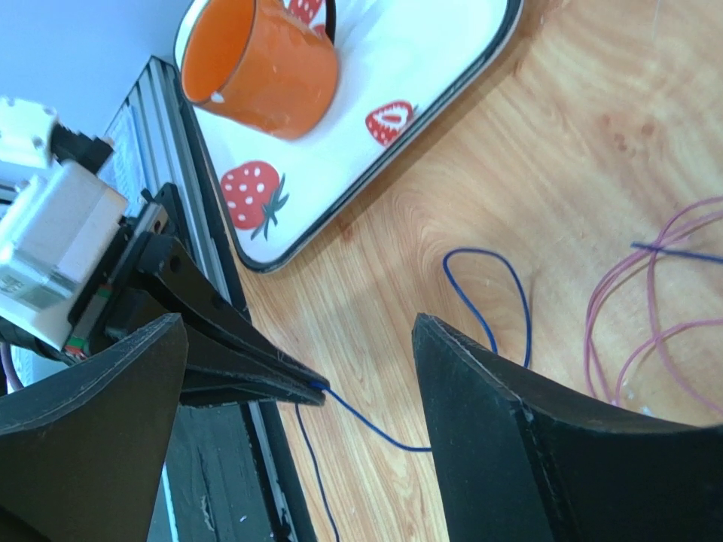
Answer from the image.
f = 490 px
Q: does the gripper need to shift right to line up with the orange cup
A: no
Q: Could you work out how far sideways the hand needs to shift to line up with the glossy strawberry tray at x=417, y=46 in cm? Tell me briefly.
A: Best guess: 7.6 centimeters to the right.
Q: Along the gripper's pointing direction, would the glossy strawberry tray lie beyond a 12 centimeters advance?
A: yes
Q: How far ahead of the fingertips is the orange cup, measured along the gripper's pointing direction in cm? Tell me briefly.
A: 21.8 centimeters in the pointing direction.
